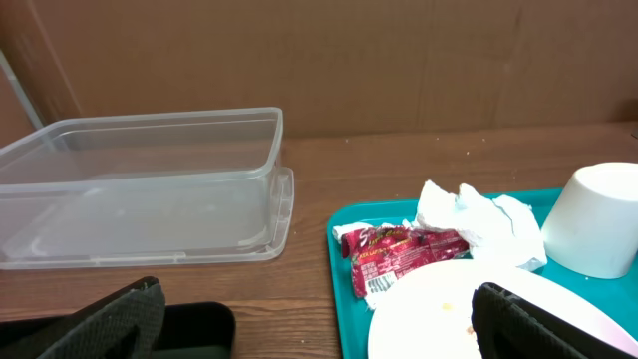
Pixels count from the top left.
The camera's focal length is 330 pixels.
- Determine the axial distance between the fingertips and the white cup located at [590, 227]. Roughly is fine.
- About 16 centimeters
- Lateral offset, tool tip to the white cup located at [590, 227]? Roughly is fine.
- 24 centimeters right
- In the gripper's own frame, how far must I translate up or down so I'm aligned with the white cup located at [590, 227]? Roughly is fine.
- 9 centimeters down
